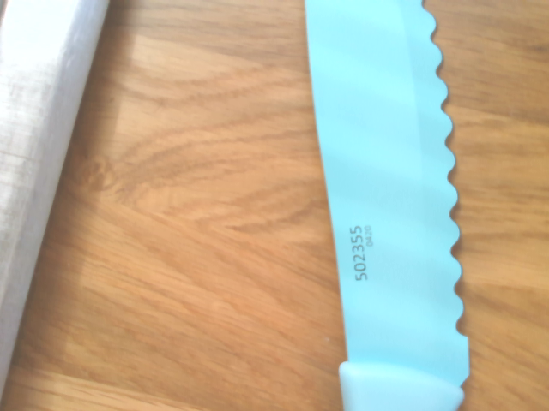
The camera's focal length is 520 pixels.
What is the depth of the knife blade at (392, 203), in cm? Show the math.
True size ≈ 3.6 cm
Edges: (330, 210), (457, 197)
Size in the image = sqrt((457 - 330)^2 + (210 - 197)^2) = 128 px
Depth = focal length * true size / size in the image = 520 * 3.6 / 128 = 14.6 cm
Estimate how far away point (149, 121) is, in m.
0.153
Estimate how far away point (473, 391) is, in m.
0.150
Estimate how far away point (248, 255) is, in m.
0.152
